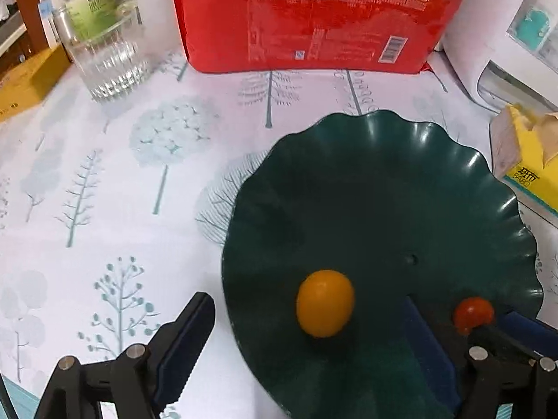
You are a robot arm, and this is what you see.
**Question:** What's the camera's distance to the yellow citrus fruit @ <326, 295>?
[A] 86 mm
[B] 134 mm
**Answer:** B

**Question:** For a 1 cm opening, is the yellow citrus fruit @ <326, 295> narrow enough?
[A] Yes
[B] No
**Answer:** B

